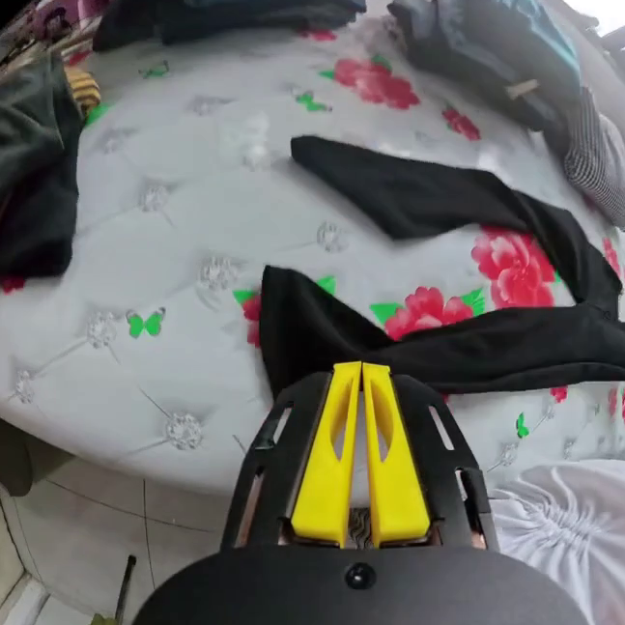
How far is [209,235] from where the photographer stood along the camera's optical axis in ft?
0.791

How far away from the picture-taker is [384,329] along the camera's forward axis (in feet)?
0.831

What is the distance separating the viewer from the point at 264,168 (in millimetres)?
266

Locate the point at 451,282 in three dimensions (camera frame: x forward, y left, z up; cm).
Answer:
(28.0, -15.3, 3.8)

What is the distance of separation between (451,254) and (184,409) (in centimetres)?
31.4

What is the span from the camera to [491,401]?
25.8cm

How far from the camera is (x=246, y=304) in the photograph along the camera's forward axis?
0.234 metres

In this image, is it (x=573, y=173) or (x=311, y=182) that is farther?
(x=573, y=173)

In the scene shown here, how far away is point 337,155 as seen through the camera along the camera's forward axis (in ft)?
0.914

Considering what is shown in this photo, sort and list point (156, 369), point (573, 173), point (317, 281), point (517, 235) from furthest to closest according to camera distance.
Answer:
point (573, 173) > point (517, 235) > point (317, 281) > point (156, 369)

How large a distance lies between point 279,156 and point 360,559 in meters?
0.320

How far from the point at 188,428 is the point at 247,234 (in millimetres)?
173

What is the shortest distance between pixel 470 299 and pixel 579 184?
53.4cm

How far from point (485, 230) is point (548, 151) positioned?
430 mm

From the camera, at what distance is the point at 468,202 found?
0.995ft

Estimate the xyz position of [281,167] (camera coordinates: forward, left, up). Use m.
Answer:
(0.270, 0.037, 0.151)

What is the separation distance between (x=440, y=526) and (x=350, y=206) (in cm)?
28.0

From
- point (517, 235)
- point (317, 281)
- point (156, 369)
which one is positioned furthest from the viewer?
point (517, 235)

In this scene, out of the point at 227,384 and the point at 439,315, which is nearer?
the point at 227,384

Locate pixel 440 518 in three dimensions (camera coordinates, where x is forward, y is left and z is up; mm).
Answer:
(49, -30, -50)

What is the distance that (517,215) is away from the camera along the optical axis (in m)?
0.325

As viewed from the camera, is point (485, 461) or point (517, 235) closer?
point (485, 461)

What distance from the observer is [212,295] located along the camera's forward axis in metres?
0.230
